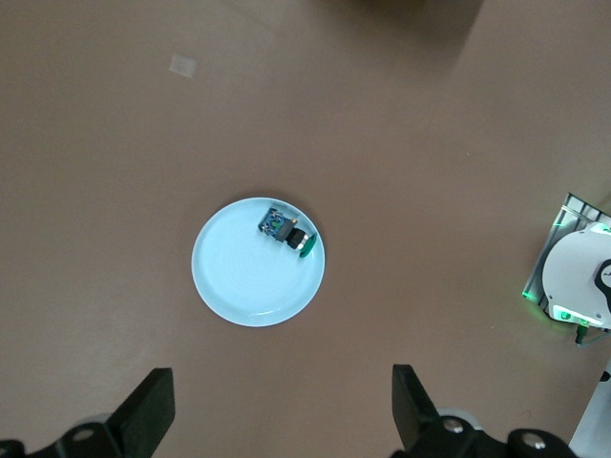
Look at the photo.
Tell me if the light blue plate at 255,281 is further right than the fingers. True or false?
False
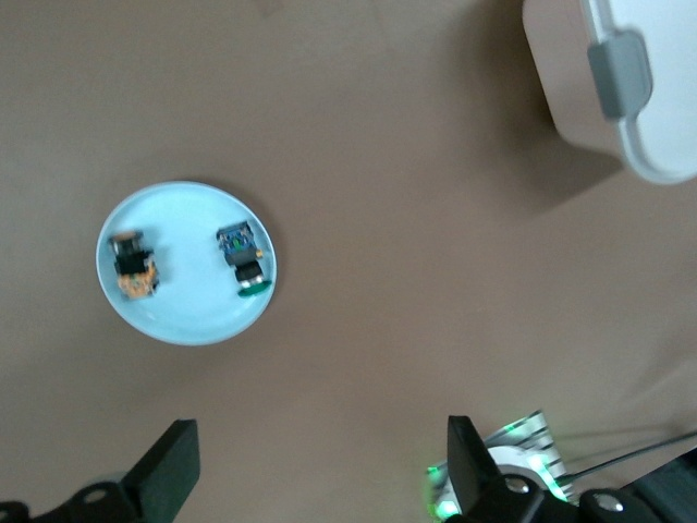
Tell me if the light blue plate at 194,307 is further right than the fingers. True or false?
False
